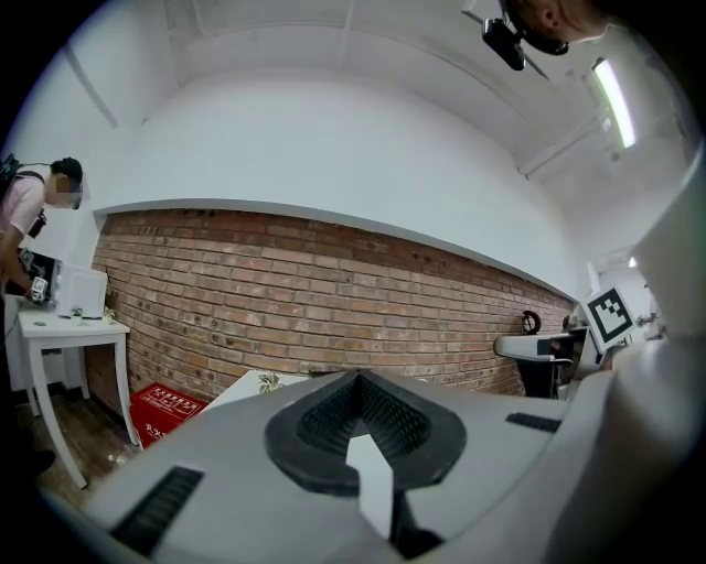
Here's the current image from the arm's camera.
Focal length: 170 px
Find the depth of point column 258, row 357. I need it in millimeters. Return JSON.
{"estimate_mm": 603}
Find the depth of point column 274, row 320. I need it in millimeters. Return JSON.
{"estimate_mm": 646}
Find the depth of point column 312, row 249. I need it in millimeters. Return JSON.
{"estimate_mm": 732}
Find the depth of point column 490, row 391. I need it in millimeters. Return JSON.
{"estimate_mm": 817}
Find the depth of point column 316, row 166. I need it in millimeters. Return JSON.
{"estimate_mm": 650}
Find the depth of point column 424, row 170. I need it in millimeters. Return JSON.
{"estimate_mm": 788}
